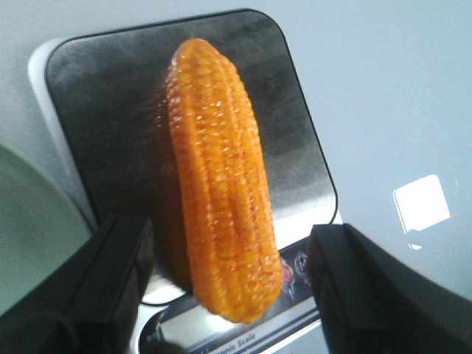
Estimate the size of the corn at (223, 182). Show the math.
Physical span ≈ 13.1 cm
Endpoints: (203, 40), (243, 322)
Span in pixels = √((243 - 203)² + (322 - 40)²) = 285 px
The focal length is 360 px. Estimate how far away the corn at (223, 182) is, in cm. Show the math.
Distance from the camera = focal length · physical span / span in pixels = 360 · 13.1 / 285 = 16.5 cm
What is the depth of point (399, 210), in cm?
29.4
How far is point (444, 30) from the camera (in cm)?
34.1
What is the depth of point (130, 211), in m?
0.18
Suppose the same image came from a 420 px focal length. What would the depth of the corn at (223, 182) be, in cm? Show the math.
Distance from the camera = focal length · physical span / span in pixels = 420 · 13.1 / 285 = 19.3 cm
